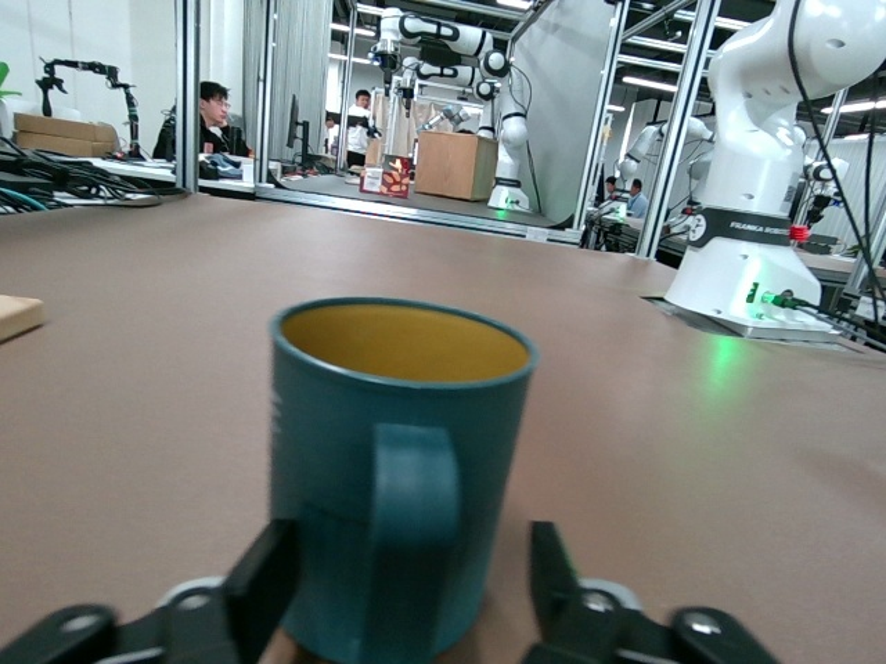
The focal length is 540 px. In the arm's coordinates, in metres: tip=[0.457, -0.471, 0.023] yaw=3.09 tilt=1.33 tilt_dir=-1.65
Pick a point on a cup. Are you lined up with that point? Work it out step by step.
Cup: pixel (400, 417)
Going straight down, the gripper lands at: (403, 621)
Offset right in the picture ~ -0.008 m
Offset up in the picture ~ -0.025 m (measured parallel to the ground, though from here the point appears above the landing spot)
Picture right, in the arm's axes = (cos(yaw), sin(yaw)) = (cos(3.09), sin(3.09)) = (-0.999, 0.052)
Picture up, in the arm's axes = (-sin(yaw), cos(yaw)) = (-0.052, -0.999)
Move = offset right * picture right + offset up * picture up = -0.008 * (-0.999, 0.052) + (-0.025) * (-0.052, -0.999) = (0.009, 0.025) m
Goal = tip + move = (0.457, -0.471) + (0.009, 0.025) = (0.466, -0.446) m
Distance to move = sqrt(0.009**2 + 0.025**2) = 0.027 m
Lined up (within 0.02 m)? 0.027 >= 0.02, so no
